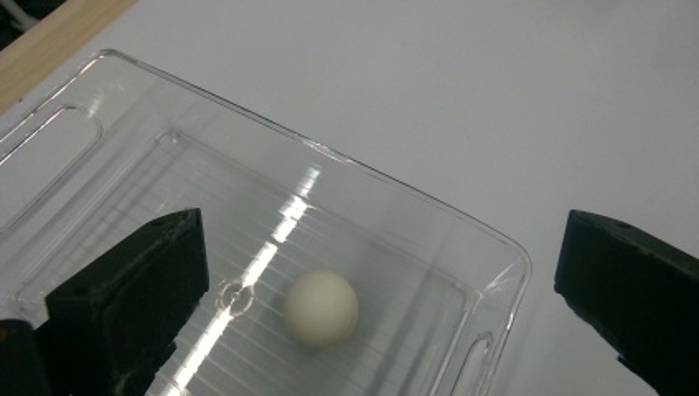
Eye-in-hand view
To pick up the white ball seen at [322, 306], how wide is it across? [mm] 40
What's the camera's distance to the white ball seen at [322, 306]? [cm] 19.3
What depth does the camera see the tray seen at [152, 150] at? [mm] 274
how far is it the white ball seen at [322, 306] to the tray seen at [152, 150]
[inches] 7.3
